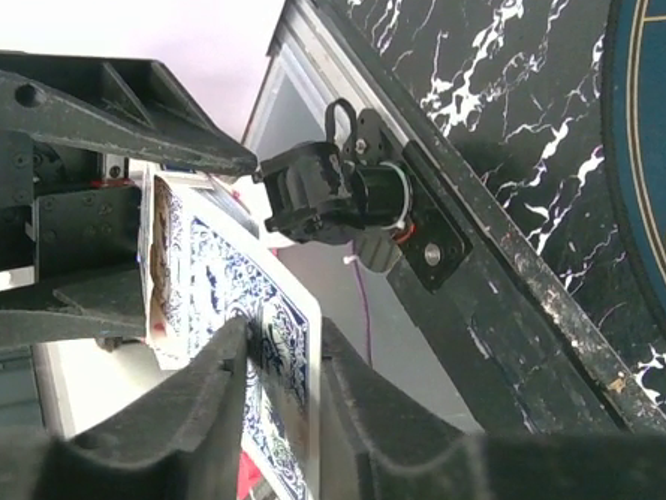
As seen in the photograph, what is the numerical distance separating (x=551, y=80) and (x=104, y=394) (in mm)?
2332

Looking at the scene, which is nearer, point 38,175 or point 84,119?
point 84,119

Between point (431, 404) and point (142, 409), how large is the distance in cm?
53.6

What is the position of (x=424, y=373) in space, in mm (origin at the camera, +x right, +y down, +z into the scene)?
(90, 123, 592)

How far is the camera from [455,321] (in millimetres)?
550

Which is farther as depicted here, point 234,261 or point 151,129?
point 151,129

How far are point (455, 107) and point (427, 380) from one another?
0.863 ft

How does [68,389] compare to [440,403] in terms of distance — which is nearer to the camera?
[440,403]

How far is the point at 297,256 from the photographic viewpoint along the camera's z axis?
77.9cm

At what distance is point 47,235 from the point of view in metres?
0.24

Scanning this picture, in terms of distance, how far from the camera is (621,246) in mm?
413

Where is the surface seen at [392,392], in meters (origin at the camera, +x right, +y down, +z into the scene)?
(0.009, 0.023, 0.095)

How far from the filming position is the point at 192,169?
201mm

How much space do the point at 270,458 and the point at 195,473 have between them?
9.3cm

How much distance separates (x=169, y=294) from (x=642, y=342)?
337 mm

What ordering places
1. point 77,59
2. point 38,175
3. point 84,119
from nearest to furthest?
point 84,119 → point 77,59 → point 38,175

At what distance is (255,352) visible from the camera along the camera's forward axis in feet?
0.47

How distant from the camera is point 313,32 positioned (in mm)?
702

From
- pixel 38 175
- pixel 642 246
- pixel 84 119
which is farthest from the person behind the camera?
pixel 642 246

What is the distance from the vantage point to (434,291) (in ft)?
1.86

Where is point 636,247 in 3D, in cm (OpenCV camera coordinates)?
(20.0, -0.1, 40.2)

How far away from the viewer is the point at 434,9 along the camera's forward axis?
0.53 metres

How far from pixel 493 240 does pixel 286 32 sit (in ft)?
1.35
